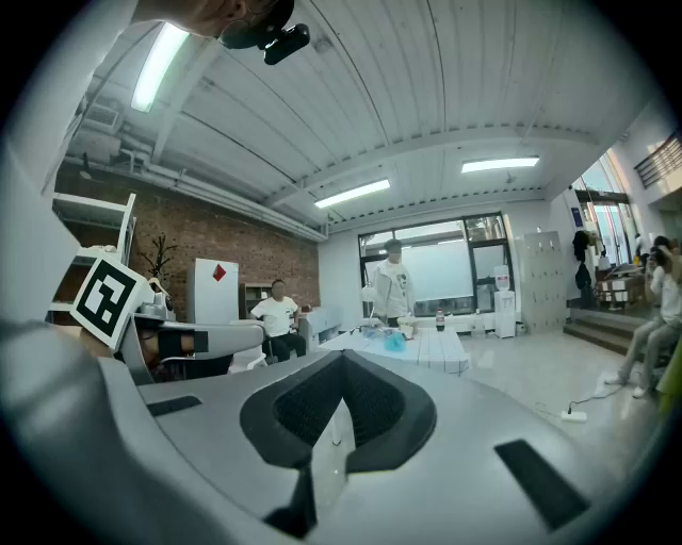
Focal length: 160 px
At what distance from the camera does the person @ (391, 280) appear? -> The distance from the camera to the person @ (391, 280) is 1.72 m.
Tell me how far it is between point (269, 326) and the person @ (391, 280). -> As the crow flies, point (269, 326) to the person @ (391, 280) is 1.52 m.
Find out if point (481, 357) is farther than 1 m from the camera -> yes
